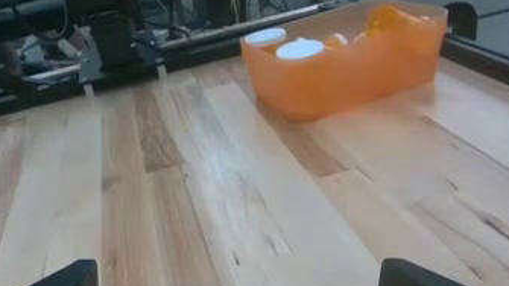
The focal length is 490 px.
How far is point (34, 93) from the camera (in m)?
0.71
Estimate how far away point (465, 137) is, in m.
0.41
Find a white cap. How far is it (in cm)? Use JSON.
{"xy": [268, 37], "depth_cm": 53.1}
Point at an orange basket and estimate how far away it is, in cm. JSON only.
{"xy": [376, 61], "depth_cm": 48.3}
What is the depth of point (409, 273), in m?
0.09
